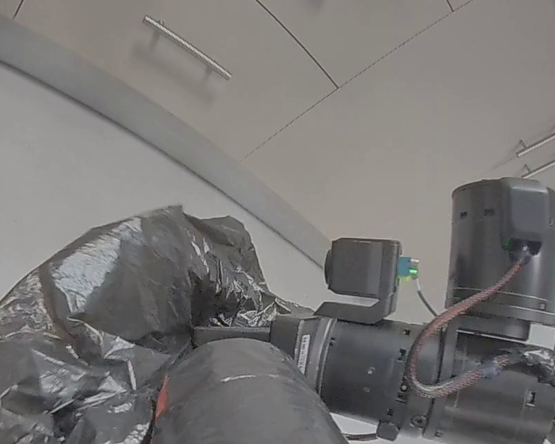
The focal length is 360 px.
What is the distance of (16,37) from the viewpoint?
1.543 feet

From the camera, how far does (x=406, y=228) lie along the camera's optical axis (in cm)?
94.4

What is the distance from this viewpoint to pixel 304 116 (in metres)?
0.668

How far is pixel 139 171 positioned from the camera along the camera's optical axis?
2.106 ft

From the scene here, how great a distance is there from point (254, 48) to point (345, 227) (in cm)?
48.1

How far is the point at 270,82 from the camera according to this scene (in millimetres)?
609

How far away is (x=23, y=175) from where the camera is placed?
1.384 ft

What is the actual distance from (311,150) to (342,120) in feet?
0.266

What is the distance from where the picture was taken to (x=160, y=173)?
691 mm

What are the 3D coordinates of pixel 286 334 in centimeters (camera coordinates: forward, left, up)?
(17.9, -0.6, -5.4)

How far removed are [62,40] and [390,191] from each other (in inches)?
26.93

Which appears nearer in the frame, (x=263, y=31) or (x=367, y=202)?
(x=263, y=31)

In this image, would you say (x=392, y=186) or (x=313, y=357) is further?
(x=392, y=186)

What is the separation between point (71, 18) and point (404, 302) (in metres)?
1.160

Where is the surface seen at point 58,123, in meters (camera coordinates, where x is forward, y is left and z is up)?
(0.535, 0.342, 0.186)

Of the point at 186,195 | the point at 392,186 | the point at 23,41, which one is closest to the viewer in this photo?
the point at 23,41

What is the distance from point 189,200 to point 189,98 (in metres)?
0.207

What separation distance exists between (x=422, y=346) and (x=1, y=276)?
405mm

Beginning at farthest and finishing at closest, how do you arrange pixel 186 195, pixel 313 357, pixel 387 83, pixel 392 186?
pixel 392 186, pixel 186 195, pixel 387 83, pixel 313 357

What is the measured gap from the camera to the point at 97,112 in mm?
636

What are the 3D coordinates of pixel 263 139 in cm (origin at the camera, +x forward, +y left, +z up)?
(68.9, 2.1, 15.0)

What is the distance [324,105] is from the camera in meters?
0.659
